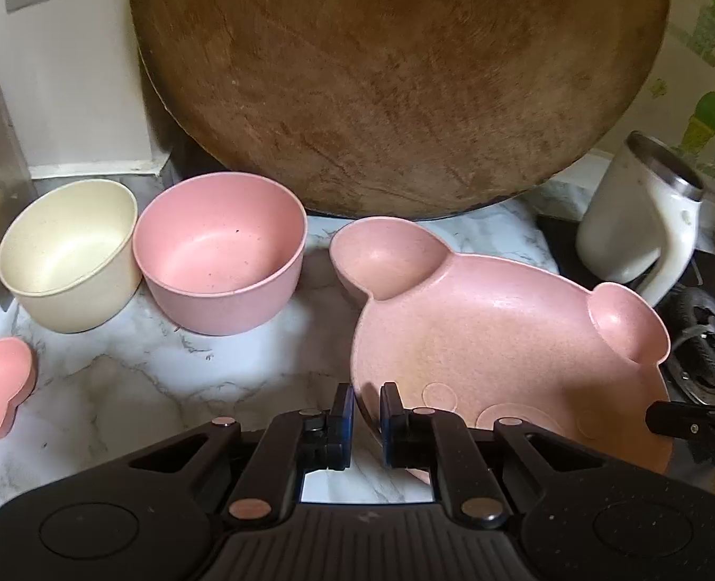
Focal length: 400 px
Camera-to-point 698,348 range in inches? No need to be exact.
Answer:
10 in.
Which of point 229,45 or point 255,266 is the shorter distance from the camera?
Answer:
Point 229,45.
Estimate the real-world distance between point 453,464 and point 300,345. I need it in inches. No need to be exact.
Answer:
8 in.
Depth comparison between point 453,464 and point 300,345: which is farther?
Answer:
Point 300,345.
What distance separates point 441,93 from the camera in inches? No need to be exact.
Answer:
10 in.
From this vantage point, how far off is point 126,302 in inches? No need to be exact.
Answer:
10 in.
